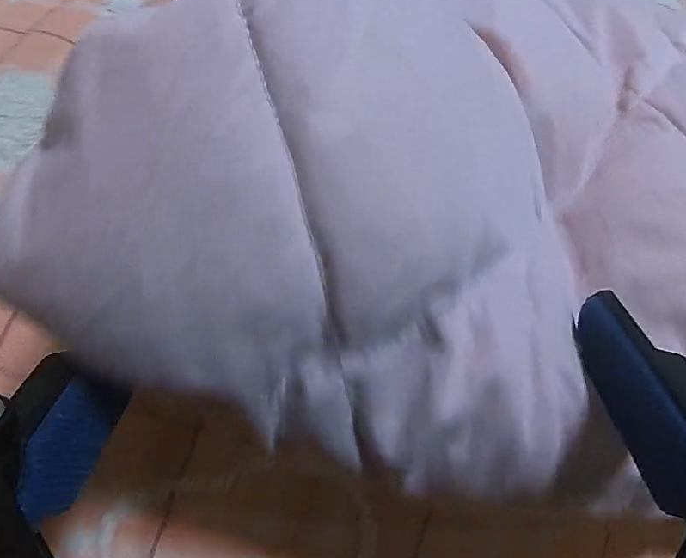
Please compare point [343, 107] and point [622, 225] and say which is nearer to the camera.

point [343, 107]

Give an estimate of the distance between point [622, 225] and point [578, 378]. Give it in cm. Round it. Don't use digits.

four centimetres

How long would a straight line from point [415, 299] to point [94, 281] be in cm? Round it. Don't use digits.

five centimetres

